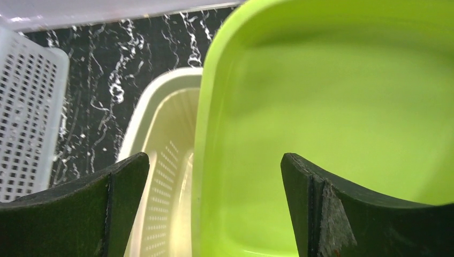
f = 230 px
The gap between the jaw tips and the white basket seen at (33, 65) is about 422 mm.
